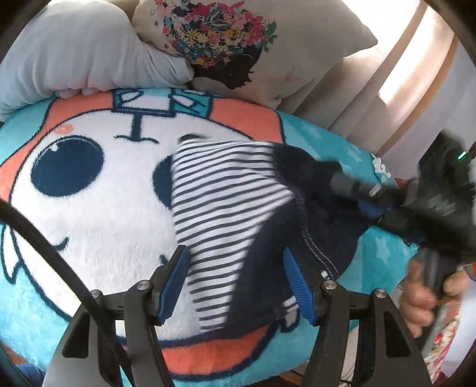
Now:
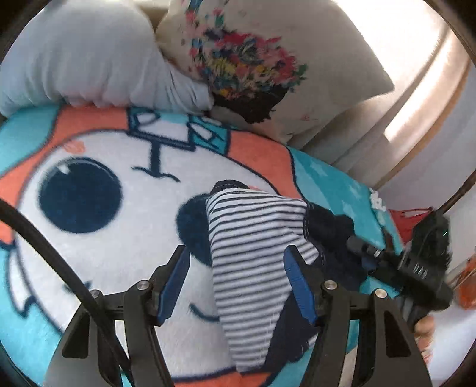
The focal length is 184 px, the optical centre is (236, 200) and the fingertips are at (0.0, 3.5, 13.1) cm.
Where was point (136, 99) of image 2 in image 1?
[120, 81]
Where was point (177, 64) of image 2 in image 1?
[154, 44]
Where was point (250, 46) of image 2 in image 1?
[217, 14]
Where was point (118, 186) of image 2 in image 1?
[101, 153]
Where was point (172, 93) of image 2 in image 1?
[152, 69]
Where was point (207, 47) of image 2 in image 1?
[177, 22]
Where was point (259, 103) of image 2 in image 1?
[236, 66]
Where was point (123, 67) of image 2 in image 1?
[103, 54]
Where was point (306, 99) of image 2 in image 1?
[283, 57]
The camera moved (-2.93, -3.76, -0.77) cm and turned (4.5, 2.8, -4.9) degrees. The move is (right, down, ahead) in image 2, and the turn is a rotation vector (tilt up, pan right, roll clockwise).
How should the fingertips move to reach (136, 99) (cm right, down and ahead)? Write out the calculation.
Match in image 1: (120, 81)
Lens distortion: too large to triangulate
Depth by eye: about 20.7 cm
Right of the camera: about -14.4 cm
Down from the camera: about -14.6 cm
From the fingertips = (right, down, depth) - fingertips = (-14.4, -14.6, 20.7) - (0.0, 3.5, 13.1) = (-14.4, -18.1, 7.6) cm
Is that point where the fingertips would close? no
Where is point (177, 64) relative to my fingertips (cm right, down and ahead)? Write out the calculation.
Match in image 1: (154, 44)
Lens distortion: too large to triangulate
Depth by eye: about 20.3 cm
Right of the camera: about -8.6 cm
Down from the camera: about -19.9 cm
From the fingertips = (right, down, depth) - fingertips = (-8.6, -19.9, 20.3) - (0.0, 3.5, 13.1) = (-8.6, -23.4, 7.2) cm
Is that point where the fingertips would close? no
